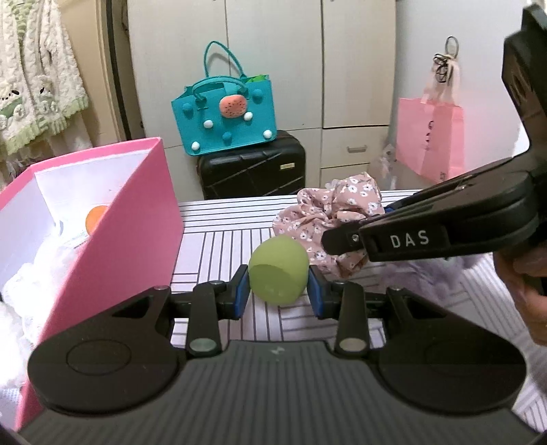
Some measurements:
1. What's the distance from my viewpoint to the spot at 295,168, in inches? Write numbers in words.
thirty-three inches
2. How far away does the green sponge at pixel 278,274 sit from the point where this was shot, in inches? Write numbers in words.
five inches
3. How far into the scene is the spot at 356,109, counting from the camera, in inches? Write numbers in words.
thirty-eight inches
4. Is the spot at 102,305 in excess of 2 inches from the lens? Return a boolean.
true
5. Would you say the spot at 145,55 sits under 20 inches away from the camera? Return a boolean.
false
6. Estimate the camera's range to the spot at 427,193. Use inches. Write numbers in words.
six inches
7. Work out how far the spot at 427,193 is from the green sponge at pixel 278,274. Use inches. Write numbers in words.
five inches
8. Let me know the depth of the spot at 316,143. Use inches. Write numbers in words.
forty-one inches
